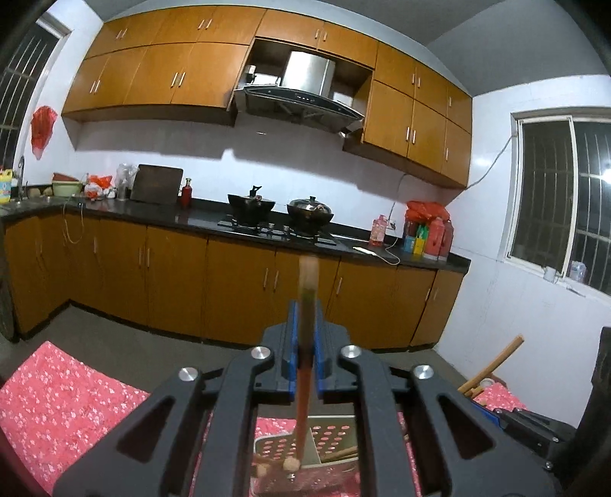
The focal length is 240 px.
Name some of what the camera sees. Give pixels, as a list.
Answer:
- reddish stick [306,367]

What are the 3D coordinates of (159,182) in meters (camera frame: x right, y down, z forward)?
(-1.104, -0.507, 1.482)

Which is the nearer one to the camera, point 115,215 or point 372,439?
point 372,439

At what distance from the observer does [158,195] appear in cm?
148.9

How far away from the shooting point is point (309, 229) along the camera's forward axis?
153.6cm

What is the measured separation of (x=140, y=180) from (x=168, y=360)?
1313mm

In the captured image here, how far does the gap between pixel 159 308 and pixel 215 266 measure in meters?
0.47

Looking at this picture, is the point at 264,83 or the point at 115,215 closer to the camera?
the point at 115,215

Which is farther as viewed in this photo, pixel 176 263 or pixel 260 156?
pixel 260 156

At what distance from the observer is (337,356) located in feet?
0.25

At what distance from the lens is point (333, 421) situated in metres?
0.21

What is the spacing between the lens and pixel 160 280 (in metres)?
1.16

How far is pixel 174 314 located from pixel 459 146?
8.275ft

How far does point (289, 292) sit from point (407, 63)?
198.8 centimetres

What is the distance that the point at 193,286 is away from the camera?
3.978 ft

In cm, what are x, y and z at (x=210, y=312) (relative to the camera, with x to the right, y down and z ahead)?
(-55.2, 37.3, 127.2)

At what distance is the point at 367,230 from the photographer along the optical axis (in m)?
1.95

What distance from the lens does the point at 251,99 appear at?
127.0 centimetres
